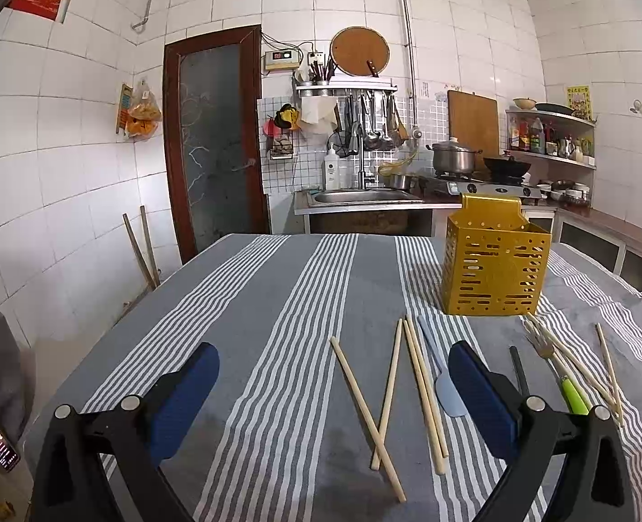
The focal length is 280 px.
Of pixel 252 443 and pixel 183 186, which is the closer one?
pixel 252 443

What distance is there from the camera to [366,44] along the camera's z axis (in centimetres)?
132.3

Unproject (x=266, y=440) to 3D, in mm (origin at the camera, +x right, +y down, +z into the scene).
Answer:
(-48, 152, 199)

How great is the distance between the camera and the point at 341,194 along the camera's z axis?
1.45 meters

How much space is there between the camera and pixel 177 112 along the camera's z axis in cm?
141.3

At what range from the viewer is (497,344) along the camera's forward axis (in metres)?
0.29

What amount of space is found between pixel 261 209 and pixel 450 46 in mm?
1730

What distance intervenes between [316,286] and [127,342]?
0.32 m

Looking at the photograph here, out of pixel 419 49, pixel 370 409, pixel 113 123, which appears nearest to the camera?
pixel 370 409

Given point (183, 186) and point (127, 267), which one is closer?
point (127, 267)

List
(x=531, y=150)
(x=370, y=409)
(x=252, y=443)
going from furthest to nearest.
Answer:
(x=531, y=150)
(x=370, y=409)
(x=252, y=443)

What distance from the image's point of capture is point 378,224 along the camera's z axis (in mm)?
1249

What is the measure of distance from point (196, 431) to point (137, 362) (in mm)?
145

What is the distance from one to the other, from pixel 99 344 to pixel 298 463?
34.4 centimetres

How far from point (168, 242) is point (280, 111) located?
111.3cm

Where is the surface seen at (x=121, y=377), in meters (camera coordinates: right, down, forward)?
(-0.244, 0.138, 0.254)

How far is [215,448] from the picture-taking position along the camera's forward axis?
0.19m

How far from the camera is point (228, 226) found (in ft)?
5.64

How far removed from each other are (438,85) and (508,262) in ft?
5.59

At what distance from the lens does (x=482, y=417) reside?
7.0 cm

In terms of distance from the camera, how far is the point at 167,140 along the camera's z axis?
1.47m

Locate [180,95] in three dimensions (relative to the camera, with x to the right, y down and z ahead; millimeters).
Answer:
(-896, -1048, 1379)
